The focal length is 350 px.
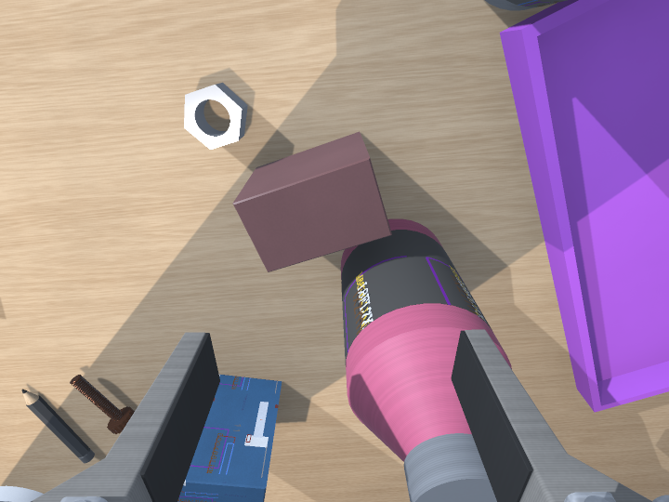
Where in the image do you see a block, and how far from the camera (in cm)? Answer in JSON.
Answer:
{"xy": [313, 204], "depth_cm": 14.3}

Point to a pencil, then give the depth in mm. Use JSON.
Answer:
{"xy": [58, 426], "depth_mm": 280}

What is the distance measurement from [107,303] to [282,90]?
7.01 inches

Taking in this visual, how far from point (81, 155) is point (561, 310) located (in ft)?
0.99

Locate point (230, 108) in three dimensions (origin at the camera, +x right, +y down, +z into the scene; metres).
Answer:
(-0.048, -0.066, 0.162)

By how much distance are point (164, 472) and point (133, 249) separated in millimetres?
176

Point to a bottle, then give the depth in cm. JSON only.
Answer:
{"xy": [413, 359], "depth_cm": 12.0}

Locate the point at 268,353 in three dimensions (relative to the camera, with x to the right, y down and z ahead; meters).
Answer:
(-0.048, 0.074, 0.255)

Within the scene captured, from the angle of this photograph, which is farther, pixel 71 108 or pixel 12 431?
pixel 12 431

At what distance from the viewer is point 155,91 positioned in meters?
0.17

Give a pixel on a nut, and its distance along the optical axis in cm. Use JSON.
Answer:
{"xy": [200, 122], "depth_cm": 17.0}

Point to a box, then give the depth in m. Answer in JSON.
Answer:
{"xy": [235, 443], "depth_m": 0.221}

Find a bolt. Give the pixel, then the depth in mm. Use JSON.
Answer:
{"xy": [104, 404], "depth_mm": 263}

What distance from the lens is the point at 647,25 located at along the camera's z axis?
15.8 cm

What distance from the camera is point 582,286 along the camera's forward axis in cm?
22.6

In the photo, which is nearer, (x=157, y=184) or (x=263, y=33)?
(x=263, y=33)

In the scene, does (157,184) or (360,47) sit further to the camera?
(157,184)

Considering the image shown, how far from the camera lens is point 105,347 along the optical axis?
9.85 inches

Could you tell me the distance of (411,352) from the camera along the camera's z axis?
0.12 m

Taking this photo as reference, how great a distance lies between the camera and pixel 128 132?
7.09 inches

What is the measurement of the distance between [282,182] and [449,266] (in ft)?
0.29

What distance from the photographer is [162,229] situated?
206 millimetres

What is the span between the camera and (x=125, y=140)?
182 millimetres
